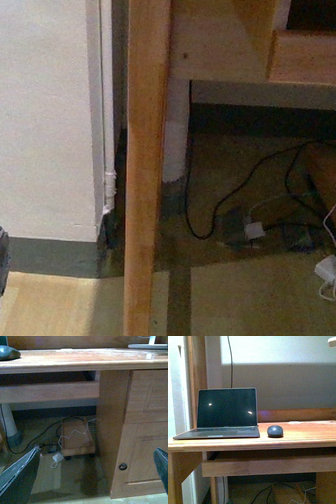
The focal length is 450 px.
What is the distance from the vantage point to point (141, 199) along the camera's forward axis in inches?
20.95

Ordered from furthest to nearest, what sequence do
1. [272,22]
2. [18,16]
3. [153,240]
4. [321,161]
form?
[321,161] > [18,16] > [153,240] > [272,22]

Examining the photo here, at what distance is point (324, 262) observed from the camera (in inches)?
42.58

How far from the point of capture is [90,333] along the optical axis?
906 mm

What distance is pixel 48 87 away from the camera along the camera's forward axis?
76.9 cm

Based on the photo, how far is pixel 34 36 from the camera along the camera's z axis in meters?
0.717

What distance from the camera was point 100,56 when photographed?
0.775 metres

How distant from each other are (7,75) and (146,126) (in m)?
0.395

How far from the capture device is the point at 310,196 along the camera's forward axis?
1331 millimetres

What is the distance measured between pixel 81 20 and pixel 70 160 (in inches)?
10.68

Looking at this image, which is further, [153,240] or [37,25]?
[37,25]

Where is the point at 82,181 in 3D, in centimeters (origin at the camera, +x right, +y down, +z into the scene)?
(-17.0, 2.5, 88.0)

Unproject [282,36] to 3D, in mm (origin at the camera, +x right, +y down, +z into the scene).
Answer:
(101, -116, 396)

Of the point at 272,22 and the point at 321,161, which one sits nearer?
the point at 272,22

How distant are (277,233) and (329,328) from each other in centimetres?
29.1

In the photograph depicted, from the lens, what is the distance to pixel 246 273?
1065 mm

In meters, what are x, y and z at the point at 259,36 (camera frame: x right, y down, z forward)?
(0.089, -0.129, 0.437)

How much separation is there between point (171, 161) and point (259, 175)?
0.393m

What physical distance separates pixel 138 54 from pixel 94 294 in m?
0.690

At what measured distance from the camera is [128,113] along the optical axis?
46.7 centimetres

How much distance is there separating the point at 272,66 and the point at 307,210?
0.936m

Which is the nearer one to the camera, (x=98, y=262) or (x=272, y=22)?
(x=272, y=22)

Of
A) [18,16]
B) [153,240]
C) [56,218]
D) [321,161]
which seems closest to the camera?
[153,240]
